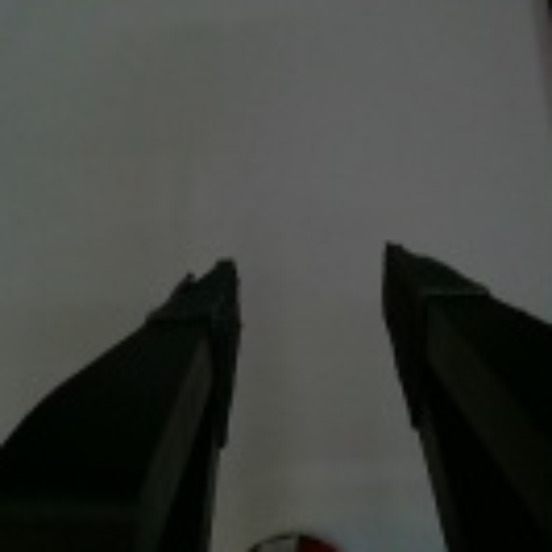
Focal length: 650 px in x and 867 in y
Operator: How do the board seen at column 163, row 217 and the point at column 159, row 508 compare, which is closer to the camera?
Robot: The point at column 159, row 508 is closest.
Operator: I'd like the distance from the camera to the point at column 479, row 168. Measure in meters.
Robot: The point at column 479, row 168 sits about 0.244 meters away.
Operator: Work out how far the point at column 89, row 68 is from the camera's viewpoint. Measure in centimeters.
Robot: I'd estimate 26.4 centimeters.
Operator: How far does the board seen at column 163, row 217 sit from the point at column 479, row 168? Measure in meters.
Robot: Best guess: 0.121 meters.
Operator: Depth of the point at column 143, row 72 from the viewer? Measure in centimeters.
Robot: Looks like 26.2 centimeters.
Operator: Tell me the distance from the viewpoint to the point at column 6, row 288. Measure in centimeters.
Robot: The point at column 6, row 288 sits about 24.9 centimeters away.
